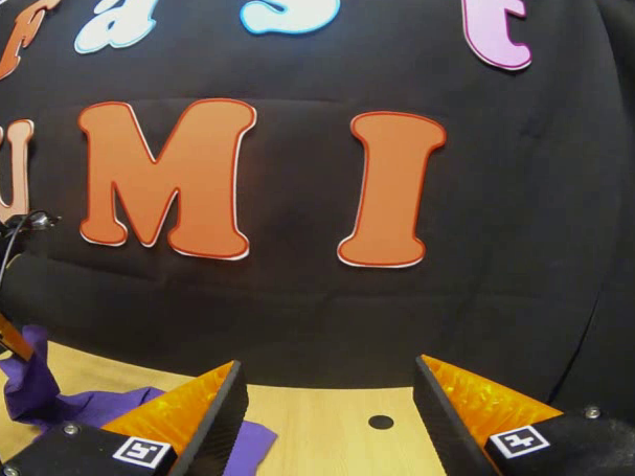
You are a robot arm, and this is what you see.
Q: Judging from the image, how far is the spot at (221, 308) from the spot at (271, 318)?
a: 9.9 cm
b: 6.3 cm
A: a: 9.9 cm
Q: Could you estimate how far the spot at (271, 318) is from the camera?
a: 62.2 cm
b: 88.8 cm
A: a: 62.2 cm
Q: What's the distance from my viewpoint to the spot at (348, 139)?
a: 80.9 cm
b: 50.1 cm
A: b: 50.1 cm
